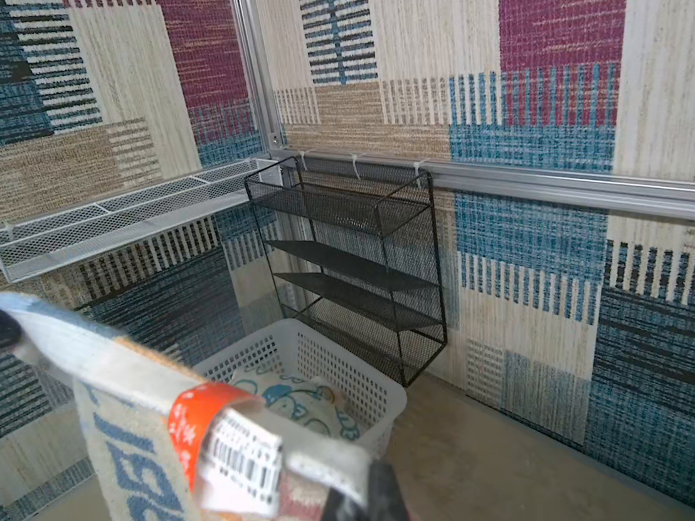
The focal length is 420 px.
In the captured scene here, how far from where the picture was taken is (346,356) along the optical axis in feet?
2.368

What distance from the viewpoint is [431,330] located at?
2.506ft

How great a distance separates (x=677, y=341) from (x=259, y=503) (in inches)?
22.35

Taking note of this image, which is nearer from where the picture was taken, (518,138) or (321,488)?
(321,488)

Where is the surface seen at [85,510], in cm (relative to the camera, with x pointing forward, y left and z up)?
(67.1, 40.0, -35.8)

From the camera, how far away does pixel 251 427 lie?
4.13 inches

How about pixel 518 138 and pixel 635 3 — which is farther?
pixel 518 138

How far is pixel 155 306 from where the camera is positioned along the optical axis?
81.0cm

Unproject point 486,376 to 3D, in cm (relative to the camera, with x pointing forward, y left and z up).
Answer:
(72.6, -24.1, -18.7)

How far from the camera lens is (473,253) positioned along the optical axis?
0.657m

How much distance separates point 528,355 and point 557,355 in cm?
4.8

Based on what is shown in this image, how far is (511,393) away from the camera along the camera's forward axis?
0.697 metres

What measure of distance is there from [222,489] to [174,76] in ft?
2.555

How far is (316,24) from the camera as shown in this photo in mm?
693

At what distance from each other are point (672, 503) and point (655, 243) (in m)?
0.323

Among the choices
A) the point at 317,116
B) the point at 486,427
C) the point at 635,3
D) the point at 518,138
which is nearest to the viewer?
the point at 635,3

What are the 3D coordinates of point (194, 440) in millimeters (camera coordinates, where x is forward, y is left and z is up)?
(110, 39, -43)

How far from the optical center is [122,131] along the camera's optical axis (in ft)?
2.335

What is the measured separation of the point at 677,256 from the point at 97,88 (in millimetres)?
827

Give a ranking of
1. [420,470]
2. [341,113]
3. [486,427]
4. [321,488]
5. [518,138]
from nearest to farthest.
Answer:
[321,488], [518,138], [420,470], [486,427], [341,113]

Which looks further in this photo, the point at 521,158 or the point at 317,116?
the point at 317,116

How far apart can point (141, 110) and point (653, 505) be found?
0.929 meters

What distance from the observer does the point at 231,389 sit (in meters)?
0.115
